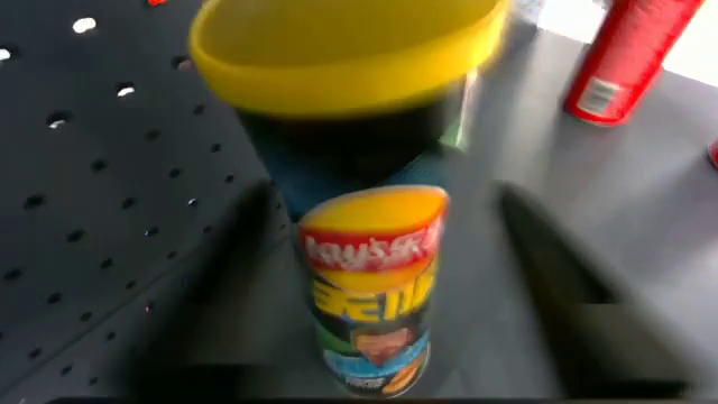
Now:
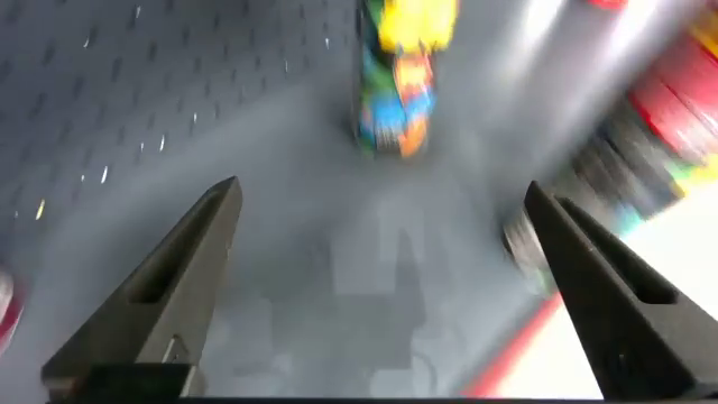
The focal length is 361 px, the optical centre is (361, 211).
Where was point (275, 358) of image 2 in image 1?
out of view
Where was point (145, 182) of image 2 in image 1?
out of view
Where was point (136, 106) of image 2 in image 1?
out of view
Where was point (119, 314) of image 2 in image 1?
on the gripper
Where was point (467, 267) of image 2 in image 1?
out of view
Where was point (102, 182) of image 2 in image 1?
out of view
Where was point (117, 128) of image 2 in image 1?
out of view
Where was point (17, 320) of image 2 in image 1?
out of view
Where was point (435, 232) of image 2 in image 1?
out of view
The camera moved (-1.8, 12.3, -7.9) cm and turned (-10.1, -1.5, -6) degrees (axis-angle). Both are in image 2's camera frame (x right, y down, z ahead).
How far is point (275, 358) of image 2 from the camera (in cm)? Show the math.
Same point in image 1: out of view, so can't triangulate
Depth by eye ≈ 22.8 cm
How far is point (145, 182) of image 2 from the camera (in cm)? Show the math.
Same point in image 1: out of view, so can't triangulate
Depth by eye ≈ 29.4 cm
